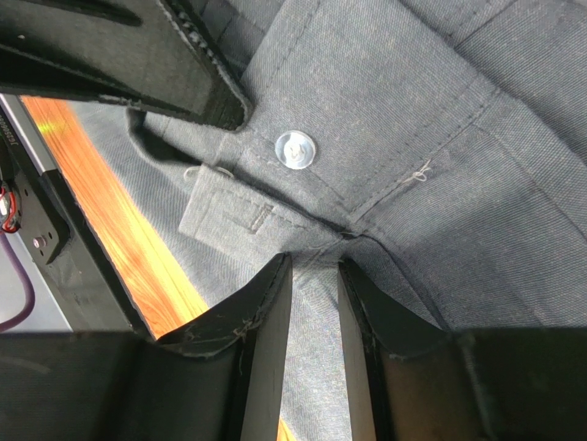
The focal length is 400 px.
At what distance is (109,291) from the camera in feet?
1.024

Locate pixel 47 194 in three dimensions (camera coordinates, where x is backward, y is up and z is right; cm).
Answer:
(-32.0, 2.1, -19.3)

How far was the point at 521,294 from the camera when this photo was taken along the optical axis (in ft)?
0.351

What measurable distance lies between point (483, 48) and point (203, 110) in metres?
0.073

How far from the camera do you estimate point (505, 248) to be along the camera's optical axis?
106 mm

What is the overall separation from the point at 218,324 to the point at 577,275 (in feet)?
0.297

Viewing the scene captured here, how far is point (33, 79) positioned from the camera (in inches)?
3.59

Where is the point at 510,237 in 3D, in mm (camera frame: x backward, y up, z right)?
(-104, -5, 60)

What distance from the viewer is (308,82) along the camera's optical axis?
11.4 centimetres

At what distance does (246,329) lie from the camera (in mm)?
80

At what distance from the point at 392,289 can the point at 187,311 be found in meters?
0.157

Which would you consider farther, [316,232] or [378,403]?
[316,232]

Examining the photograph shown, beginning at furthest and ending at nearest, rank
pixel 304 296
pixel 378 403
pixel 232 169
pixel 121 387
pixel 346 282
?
1. pixel 304 296
2. pixel 232 169
3. pixel 346 282
4. pixel 378 403
5. pixel 121 387

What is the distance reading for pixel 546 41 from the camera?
8.7 cm

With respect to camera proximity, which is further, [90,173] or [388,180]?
[90,173]

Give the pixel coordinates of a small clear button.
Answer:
(295, 149)

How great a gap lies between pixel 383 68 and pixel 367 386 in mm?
80

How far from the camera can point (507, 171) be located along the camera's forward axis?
0.324 ft
